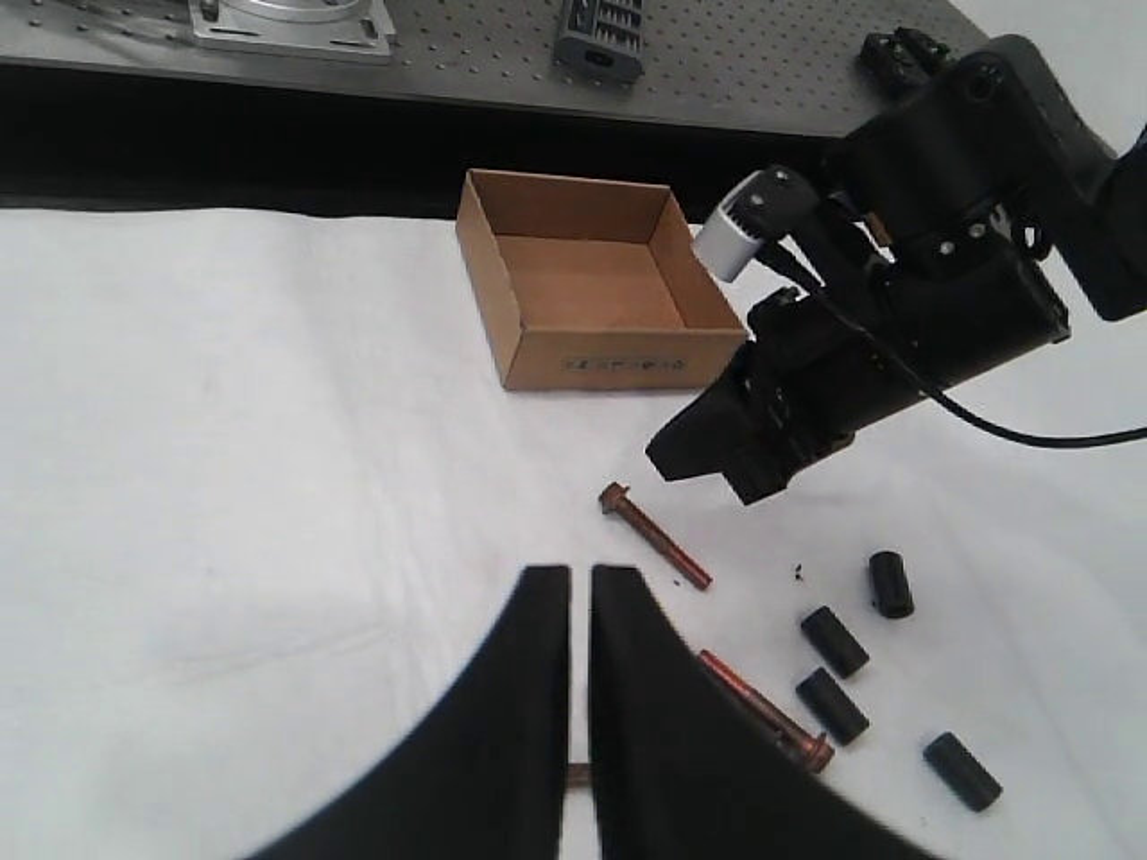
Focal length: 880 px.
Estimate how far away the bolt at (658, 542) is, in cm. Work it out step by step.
Physical size ≈ 7.2 cm
Endpoints: (605, 489), (704, 588)
Size in pixels = √((704 − 605)² + (588 − 489)²) = 140 px
Distance = focal length × physical size / size in pixels = 880 × 7.2 / 140 = 45.3 cm
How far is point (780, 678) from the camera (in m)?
0.439
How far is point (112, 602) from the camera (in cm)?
37.4
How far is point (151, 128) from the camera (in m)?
0.528
